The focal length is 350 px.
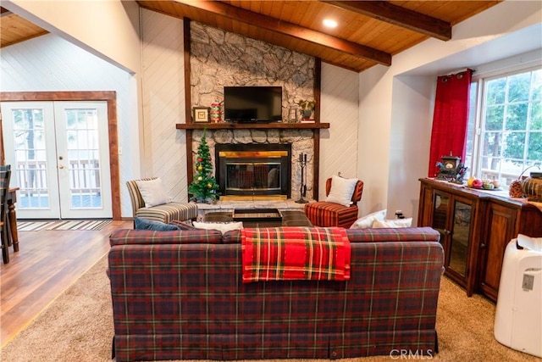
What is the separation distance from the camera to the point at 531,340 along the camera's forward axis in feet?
7.33

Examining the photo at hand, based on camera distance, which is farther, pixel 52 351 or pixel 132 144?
pixel 132 144

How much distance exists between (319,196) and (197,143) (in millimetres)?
2245

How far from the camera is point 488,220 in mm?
2879

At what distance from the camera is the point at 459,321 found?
8.58 feet

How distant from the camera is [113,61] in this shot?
4.36 meters

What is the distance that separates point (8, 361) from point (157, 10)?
498 cm

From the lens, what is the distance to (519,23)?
8.21ft

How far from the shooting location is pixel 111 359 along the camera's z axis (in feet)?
7.15

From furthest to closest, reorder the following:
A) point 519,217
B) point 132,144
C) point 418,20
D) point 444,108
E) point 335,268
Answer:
point 132,144
point 444,108
point 418,20
point 519,217
point 335,268

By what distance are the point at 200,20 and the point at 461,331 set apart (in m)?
5.23

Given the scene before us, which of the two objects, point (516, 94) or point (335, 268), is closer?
point (335, 268)

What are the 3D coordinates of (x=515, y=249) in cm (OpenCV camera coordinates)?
(163, 46, 230)

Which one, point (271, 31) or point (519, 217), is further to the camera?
point (271, 31)

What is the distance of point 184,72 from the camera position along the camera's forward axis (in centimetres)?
553

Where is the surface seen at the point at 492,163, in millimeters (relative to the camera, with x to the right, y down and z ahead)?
(2463, -198, 3840)

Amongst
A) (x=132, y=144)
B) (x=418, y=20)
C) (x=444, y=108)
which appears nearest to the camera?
(x=418, y=20)

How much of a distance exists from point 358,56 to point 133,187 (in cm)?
341

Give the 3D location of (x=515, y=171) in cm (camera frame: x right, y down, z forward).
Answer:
(248, -9, 350)

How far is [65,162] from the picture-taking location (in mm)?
5652

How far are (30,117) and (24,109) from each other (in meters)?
0.14

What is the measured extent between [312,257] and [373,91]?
3.83 meters

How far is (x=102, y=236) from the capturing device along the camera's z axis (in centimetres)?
478
